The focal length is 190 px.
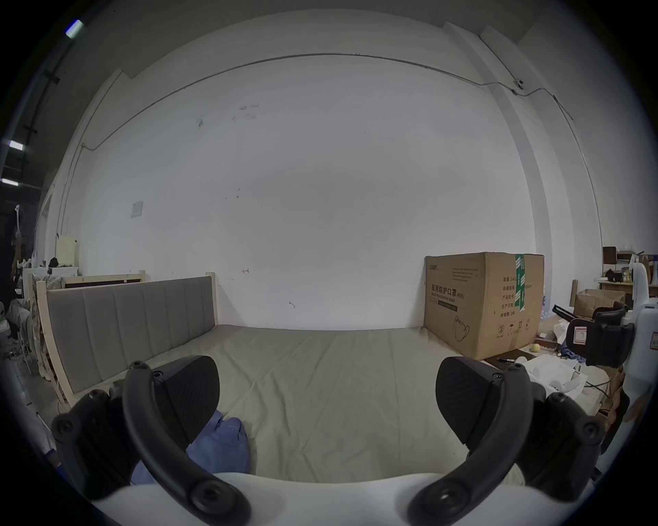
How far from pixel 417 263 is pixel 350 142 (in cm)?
102.3

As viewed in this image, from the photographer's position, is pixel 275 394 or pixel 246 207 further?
pixel 246 207

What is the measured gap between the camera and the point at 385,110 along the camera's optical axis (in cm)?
127.6

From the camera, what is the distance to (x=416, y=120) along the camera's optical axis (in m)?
1.266

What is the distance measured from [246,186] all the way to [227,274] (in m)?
0.669

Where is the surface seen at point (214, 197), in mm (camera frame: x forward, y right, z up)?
(1299, -899, 522)

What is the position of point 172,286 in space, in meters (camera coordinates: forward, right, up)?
(0.823, -0.839, -0.122)

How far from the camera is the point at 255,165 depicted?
1296 mm

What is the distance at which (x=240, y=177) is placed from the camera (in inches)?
51.07

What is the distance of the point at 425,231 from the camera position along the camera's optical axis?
127.1cm

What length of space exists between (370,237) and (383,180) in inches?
16.99

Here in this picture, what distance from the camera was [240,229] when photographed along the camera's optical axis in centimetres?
129.6

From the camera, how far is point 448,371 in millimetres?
70

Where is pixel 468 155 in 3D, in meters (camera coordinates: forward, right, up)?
(1.247, 1.218, 0.948)

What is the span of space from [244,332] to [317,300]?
53.1cm

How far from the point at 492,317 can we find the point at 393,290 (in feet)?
2.278

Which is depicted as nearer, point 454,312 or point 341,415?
point 341,415

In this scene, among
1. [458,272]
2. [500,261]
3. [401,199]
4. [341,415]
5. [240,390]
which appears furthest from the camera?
[401,199]

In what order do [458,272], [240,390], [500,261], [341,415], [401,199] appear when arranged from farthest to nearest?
[401,199] → [458,272] → [500,261] → [240,390] → [341,415]

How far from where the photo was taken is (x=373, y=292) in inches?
50.37

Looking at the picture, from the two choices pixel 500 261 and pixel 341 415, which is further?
pixel 500 261

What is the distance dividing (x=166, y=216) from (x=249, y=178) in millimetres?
877

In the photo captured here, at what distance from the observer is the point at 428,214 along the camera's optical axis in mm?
1270
